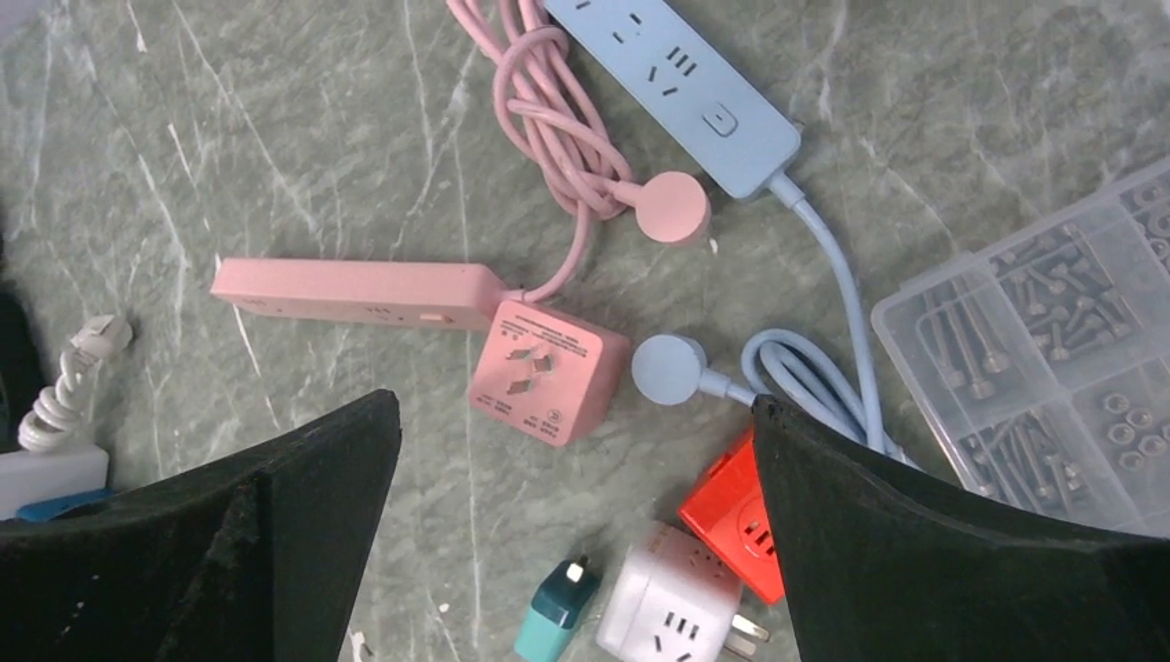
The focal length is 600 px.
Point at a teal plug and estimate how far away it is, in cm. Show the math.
Position in the image: (566, 589)
Endpoints: (533, 597), (579, 621)
Span in the image = sqrt((579 - 533)^2 + (621 - 597)^2) = 52 px
True span: about 2.8 cm
Distance = focal length * true span / span in the image = 600 * 2.8 / 52 = 32.3 cm
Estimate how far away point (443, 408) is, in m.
0.390
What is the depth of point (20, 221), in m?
0.521
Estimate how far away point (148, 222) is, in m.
0.471
